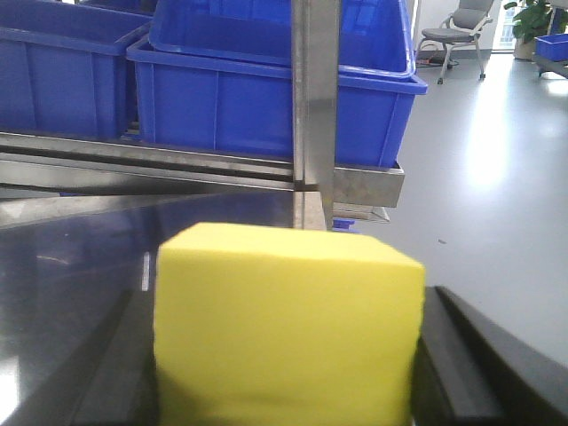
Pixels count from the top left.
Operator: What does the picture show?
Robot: A blurry block-like object is held up close to the camera, with plastic bins on a metal frame, a floor and a chair behind it.
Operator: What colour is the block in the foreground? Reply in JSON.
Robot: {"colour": "yellow"}
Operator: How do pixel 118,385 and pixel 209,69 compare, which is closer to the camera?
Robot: pixel 118,385
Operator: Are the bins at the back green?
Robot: No, they're blue.
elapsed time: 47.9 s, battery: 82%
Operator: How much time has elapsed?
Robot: The elapsed time is 47.9 s.
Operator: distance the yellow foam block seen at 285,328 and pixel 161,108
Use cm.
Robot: approx. 67.1 cm
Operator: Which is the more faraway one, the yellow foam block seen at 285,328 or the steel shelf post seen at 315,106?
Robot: the steel shelf post
